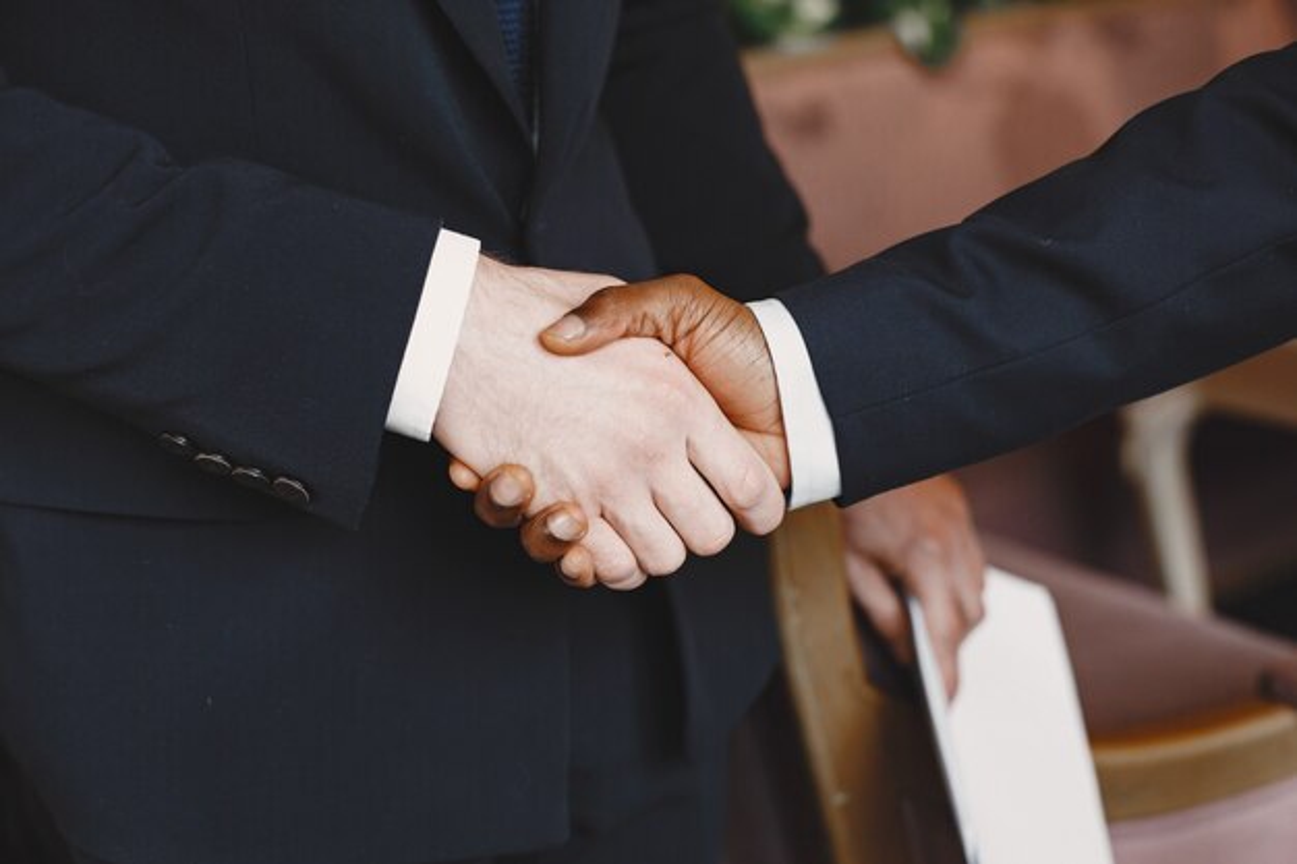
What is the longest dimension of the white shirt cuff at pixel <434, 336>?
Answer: Approximately 2.7 in.
